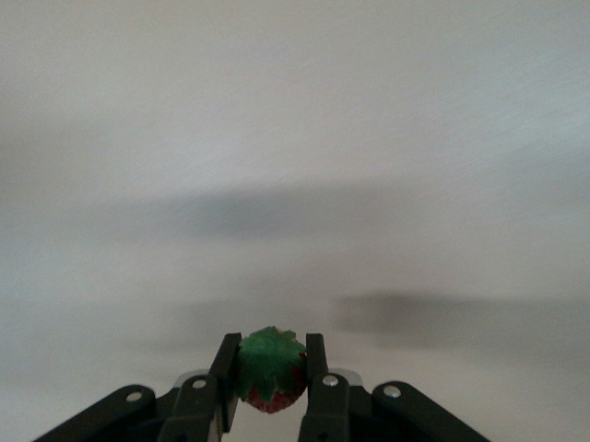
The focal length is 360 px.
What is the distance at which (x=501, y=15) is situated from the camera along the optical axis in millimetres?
164

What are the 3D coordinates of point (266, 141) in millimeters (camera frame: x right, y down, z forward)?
(-18, -47, 207)

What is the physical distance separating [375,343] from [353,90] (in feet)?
0.466

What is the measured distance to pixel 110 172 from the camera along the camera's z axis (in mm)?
245

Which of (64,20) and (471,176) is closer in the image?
(471,176)

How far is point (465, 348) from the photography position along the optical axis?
0.192 meters

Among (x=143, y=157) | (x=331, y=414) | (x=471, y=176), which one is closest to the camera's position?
(x=331, y=414)

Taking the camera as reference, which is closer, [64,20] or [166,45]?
[166,45]

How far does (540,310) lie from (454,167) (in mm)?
84

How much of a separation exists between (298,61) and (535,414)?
0.744ft

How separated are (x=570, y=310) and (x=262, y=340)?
0.498ft

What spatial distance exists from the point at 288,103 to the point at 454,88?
0.086 meters

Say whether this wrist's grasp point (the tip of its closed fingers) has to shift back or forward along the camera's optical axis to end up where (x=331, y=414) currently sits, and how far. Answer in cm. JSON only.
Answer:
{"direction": "back", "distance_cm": 7.0}

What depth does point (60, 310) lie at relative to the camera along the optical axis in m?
0.280

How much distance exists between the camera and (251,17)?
0.198 metres

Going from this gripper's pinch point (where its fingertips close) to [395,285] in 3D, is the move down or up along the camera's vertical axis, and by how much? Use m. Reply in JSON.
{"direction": "up", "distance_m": 0.024}

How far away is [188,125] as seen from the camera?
220 millimetres

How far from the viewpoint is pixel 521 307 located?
0.180 meters

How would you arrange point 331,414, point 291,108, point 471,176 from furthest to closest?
point 291,108 → point 471,176 → point 331,414

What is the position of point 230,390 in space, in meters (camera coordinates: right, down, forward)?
(-0.025, 0.062, 0.130)

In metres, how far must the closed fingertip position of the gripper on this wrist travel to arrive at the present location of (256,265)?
0.068

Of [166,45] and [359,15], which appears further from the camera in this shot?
[166,45]

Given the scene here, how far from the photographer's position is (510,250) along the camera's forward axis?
178mm

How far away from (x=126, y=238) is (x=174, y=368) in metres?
0.099

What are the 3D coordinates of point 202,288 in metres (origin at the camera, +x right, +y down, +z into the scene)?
(-0.063, 0.044, 0.236)

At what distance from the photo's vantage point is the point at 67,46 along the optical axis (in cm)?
23.9

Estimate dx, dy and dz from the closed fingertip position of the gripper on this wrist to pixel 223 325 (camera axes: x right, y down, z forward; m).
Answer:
(-0.038, 0.009, 0.072)
